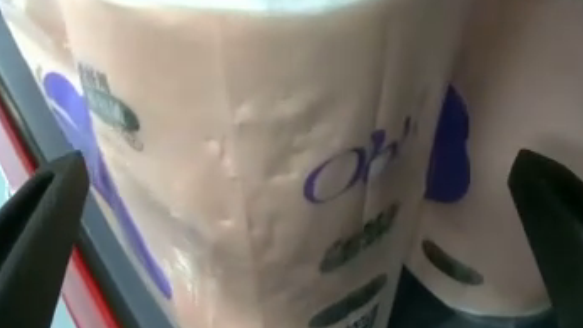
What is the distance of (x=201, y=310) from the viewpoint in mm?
151

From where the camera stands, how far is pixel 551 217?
0.374 ft

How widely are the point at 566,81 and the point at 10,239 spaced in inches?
5.34

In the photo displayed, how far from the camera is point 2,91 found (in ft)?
1.16

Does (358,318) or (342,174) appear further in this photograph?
(358,318)

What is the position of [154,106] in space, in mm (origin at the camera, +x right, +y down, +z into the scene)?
(-23, -9, 89)

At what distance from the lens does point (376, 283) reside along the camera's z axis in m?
0.15

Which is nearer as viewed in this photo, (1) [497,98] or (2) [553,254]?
(2) [553,254]

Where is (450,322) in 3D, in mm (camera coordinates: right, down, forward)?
(70, 70, 244)

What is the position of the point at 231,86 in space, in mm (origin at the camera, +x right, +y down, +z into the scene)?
(-9, -12, 84)

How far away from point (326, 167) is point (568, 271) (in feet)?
0.16

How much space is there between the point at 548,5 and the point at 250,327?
10.9 cm

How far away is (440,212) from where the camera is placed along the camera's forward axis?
0.21m

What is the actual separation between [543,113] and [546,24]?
0.096ft

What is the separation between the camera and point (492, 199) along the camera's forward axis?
0.617 ft

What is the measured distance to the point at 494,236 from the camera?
0.20m

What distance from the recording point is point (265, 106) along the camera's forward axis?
0.285 ft

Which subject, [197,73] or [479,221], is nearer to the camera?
[197,73]

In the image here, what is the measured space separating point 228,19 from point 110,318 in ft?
0.73

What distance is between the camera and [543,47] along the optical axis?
14.2 cm

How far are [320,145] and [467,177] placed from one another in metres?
0.11
